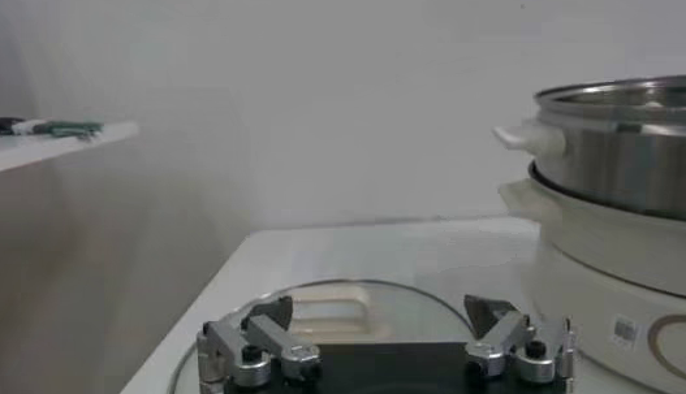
Is the surface at <184, 111> or is the surface at <603, 206> the farther one from the camera?
The surface at <184, 111>.
Is the surface at <624, 263> or is the surface at <156, 52> the farther one from the camera?
The surface at <156, 52>.
Is the surface at <237, 141> or is the surface at <132, 298> the farther one from the camera?
The surface at <132, 298>.
Estimate how far from the lens the surface at <505, 53> is. Answer in cm.
62.9 cm.
